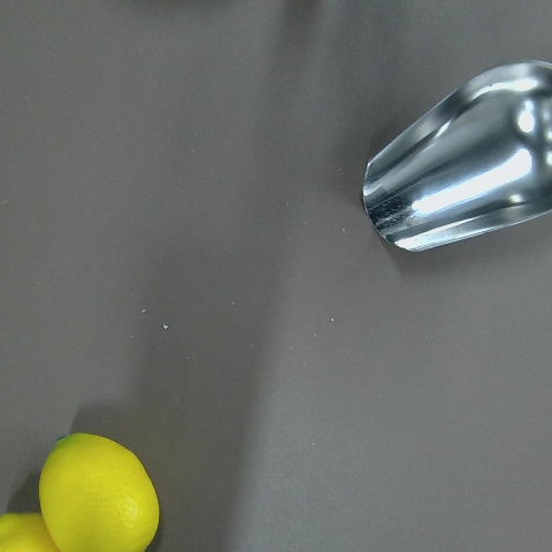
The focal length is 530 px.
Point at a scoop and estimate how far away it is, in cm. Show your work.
Pixel: (508, 148)
Opposite edges: (491, 70), (536, 216)
Size in pixels = √((536 − 491)² + (216 − 70)²) = 153 px
Actual size ≈ 9.6 cm
Depth = focal length × actual size / size in pixels = 530 × 9.6 / 153 = 33.3 cm
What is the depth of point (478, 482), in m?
0.362
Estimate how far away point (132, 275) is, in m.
0.381
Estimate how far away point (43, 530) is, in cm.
34.1
